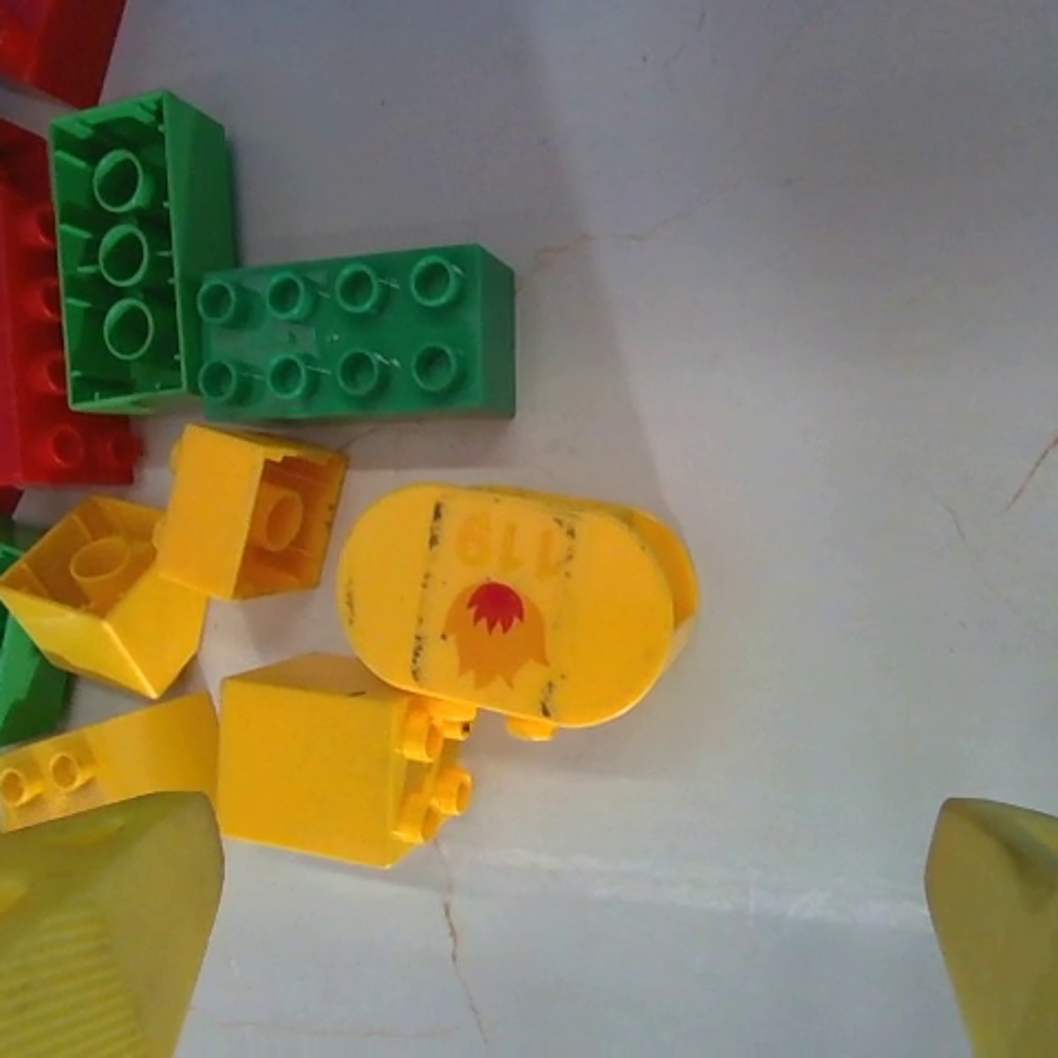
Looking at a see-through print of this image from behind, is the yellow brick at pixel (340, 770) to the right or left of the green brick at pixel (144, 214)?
Left.

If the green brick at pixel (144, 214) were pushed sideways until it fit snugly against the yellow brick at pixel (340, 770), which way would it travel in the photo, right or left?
Right.

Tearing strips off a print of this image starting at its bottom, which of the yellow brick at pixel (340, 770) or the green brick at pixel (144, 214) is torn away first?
The yellow brick.

